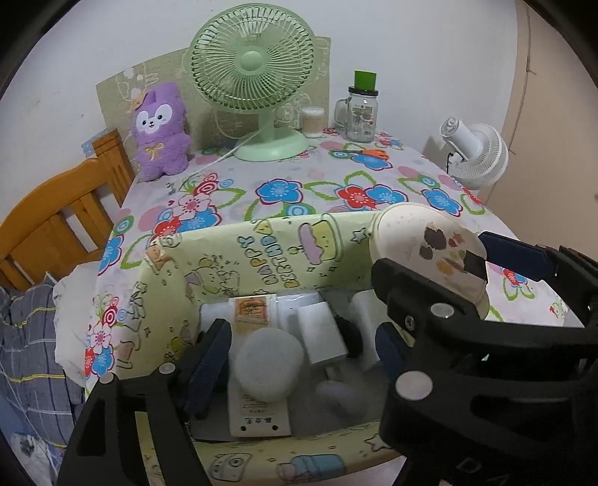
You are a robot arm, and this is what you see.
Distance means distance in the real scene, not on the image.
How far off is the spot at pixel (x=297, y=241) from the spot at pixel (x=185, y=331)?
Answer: roughly 11.9 centimeters
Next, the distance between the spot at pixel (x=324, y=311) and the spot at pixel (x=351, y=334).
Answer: Somewhere around 2.8 centimeters.
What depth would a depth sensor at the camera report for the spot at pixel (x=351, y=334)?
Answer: About 16.6 centimeters.
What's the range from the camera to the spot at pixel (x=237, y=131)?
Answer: Approximately 50.9 centimeters.
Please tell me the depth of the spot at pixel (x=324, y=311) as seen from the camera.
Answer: About 16.9 centimeters.
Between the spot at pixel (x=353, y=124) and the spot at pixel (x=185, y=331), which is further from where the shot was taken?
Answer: That's the spot at pixel (x=353, y=124).
